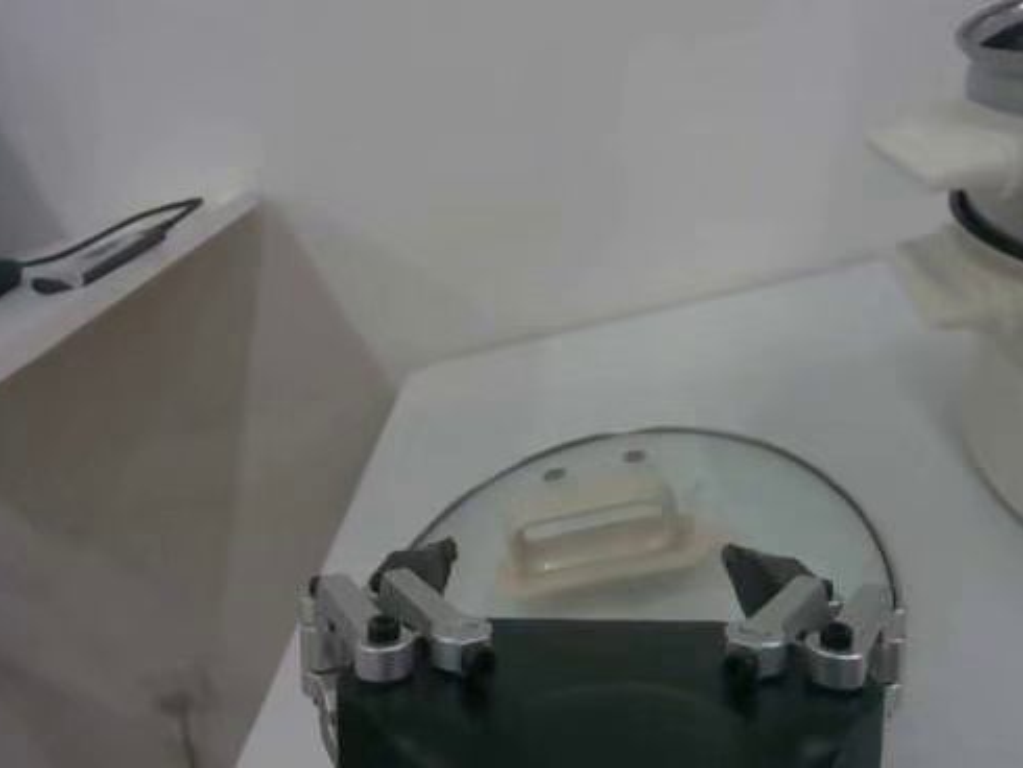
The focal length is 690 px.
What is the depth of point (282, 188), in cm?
61.8
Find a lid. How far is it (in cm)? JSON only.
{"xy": [591, 535], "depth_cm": 35.6}
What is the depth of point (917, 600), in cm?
32.6
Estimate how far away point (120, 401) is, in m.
0.746
